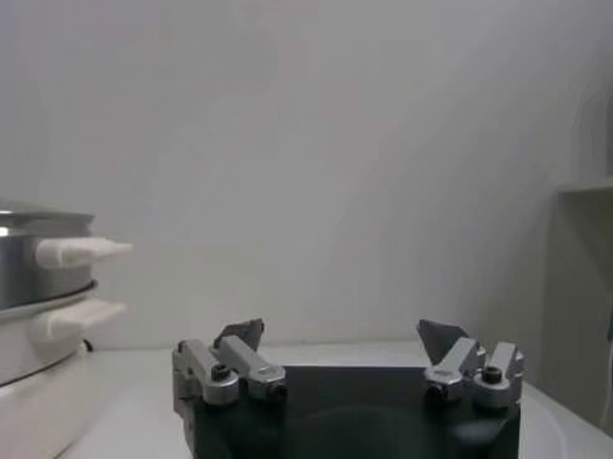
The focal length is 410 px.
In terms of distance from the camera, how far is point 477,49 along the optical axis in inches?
28.08

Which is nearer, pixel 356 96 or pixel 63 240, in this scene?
pixel 63 240

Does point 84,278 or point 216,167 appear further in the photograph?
point 216,167

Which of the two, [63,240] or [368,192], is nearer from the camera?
[63,240]

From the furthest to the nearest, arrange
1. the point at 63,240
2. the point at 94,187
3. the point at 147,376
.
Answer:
the point at 94,187 → the point at 147,376 → the point at 63,240

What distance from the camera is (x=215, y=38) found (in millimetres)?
686

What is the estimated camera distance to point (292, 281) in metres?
0.71

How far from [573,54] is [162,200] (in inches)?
30.72

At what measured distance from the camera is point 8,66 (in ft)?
2.21

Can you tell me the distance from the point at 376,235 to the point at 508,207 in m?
0.25

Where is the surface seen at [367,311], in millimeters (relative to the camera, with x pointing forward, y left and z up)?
(718, -109, -144)

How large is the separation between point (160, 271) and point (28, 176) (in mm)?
263

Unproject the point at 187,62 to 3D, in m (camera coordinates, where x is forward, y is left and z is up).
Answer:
(0.686, 0.196, 0.277)

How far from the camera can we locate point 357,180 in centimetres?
70.9

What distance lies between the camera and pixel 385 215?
715 millimetres

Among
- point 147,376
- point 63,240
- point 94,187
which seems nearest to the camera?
point 63,240

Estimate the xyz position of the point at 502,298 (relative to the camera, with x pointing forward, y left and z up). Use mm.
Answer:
(735, -361, -127)

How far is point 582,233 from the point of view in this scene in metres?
0.74

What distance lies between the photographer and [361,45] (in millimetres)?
699

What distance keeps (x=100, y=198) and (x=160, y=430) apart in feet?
1.38

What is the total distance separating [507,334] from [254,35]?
2.284 ft

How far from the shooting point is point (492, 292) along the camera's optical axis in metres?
0.73

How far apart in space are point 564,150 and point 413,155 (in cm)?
29.0
